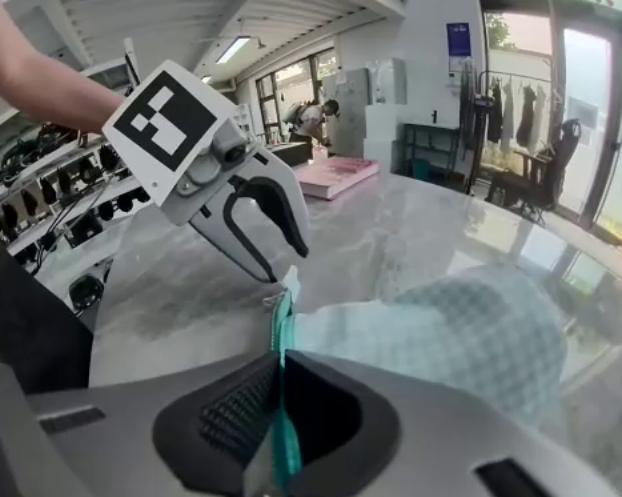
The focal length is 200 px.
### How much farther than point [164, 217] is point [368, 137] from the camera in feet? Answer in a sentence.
The front-to-back separation from point [164, 217] back to point [368, 137] is 8 ft.

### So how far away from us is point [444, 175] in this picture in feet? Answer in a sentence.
The scene depth at point [444, 175] is 8 ft.

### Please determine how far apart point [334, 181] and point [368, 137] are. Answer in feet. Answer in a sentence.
The Euclidean distance from point [334, 181] to point [368, 137] measures 10 ft.

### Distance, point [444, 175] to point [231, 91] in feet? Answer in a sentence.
The 3D distance between point [444, 175] and point [231, 91] comes to 20 ft.

